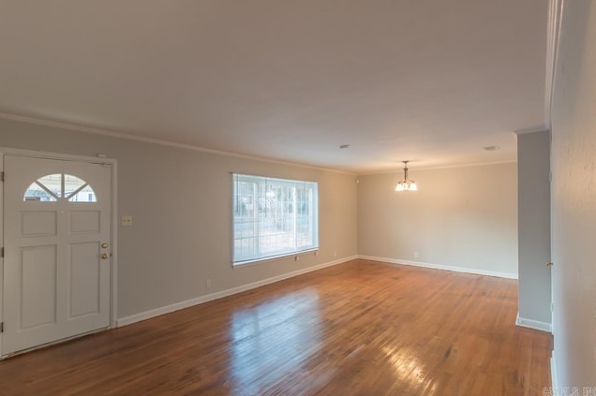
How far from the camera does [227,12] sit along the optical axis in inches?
57.1

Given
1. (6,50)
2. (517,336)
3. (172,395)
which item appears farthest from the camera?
(517,336)

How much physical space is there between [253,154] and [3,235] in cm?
334

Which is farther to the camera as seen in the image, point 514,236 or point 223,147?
point 514,236

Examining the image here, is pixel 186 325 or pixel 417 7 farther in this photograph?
pixel 186 325

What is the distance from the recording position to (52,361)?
9.86 ft

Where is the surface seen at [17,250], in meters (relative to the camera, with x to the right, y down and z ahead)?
(-2.90, 0.54, 3.16)

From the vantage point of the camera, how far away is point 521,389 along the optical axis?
98.3 inches

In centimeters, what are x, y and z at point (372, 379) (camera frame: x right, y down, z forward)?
(65, 158, 266)

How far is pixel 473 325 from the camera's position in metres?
3.84

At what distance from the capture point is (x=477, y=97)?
2.59m

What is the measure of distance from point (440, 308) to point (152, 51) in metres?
4.67

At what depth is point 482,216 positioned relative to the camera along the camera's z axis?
648 centimetres

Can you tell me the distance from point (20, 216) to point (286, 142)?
314 centimetres

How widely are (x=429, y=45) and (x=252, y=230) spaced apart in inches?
175

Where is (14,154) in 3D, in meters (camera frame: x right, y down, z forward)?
(-2.91, -0.45, 3.14)

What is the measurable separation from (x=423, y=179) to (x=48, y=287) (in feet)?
23.5

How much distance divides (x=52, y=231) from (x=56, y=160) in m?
0.79

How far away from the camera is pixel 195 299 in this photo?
468 centimetres

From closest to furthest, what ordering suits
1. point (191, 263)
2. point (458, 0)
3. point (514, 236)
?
point (458, 0) < point (191, 263) < point (514, 236)

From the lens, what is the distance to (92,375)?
275 cm

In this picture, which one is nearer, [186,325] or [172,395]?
[172,395]

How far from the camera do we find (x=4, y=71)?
2.07 meters
